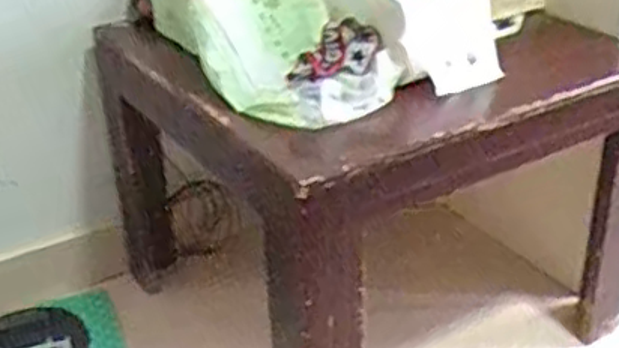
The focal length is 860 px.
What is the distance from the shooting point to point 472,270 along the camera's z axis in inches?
48.02

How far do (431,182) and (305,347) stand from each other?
0.833ft

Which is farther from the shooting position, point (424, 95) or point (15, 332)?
point (15, 332)

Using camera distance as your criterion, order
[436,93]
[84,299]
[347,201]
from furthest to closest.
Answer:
[84,299], [436,93], [347,201]

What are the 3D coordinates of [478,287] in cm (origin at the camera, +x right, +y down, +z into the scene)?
(24.7, 16.6, 124.8)

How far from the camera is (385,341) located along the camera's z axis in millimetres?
1275

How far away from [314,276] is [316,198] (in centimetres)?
11.8

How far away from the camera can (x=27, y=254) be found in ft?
4.415

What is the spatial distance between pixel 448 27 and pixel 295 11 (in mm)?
241

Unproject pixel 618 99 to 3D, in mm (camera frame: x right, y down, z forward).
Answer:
(375, -90, 1033)

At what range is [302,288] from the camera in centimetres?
97.6

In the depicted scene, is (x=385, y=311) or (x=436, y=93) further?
(x=385, y=311)

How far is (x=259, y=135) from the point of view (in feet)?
3.234

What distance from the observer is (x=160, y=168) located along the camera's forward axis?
4.144 feet

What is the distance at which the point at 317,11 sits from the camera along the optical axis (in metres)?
1.125

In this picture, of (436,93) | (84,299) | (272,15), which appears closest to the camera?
(436,93)

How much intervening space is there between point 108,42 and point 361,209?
40.3 centimetres

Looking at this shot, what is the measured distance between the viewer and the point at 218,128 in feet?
3.271

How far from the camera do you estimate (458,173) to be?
96.3 cm

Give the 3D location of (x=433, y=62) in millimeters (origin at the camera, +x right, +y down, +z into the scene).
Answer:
(146, -132, 1004)

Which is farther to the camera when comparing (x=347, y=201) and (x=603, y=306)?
(x=603, y=306)

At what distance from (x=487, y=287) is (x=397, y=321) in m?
0.142

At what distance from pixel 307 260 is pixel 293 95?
0.183 meters
